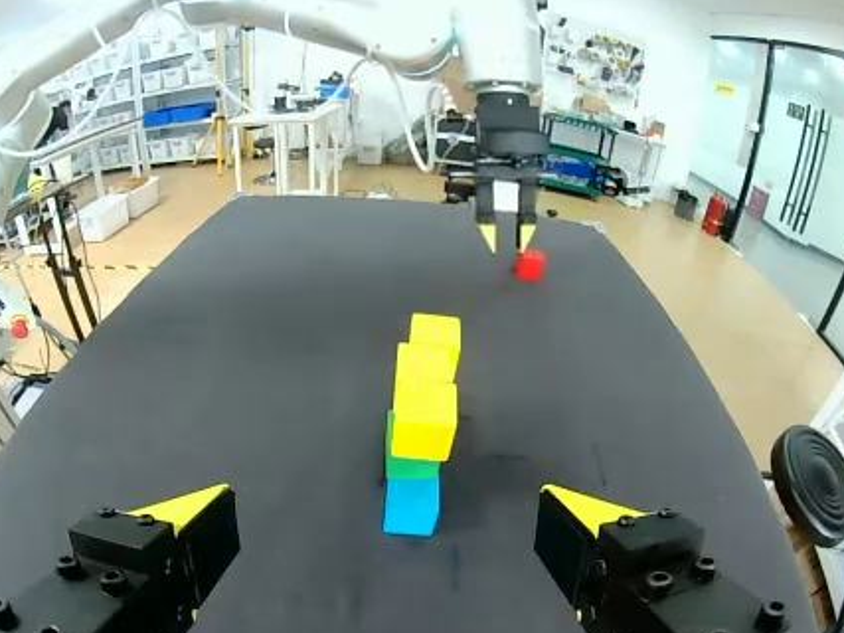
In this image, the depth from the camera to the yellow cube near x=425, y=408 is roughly 20.4 cm.
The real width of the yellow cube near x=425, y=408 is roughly 3.1 cm.
